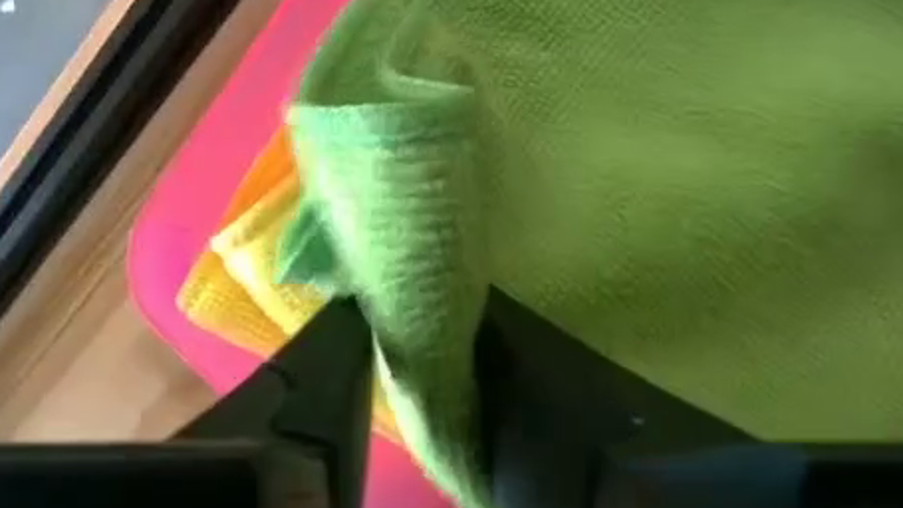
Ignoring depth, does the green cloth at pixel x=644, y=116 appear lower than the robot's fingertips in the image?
No.
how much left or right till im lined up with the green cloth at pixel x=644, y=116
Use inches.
Best guess: 1.9 in right.
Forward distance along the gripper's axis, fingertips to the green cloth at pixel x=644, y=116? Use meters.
I'd say 0.036 m.
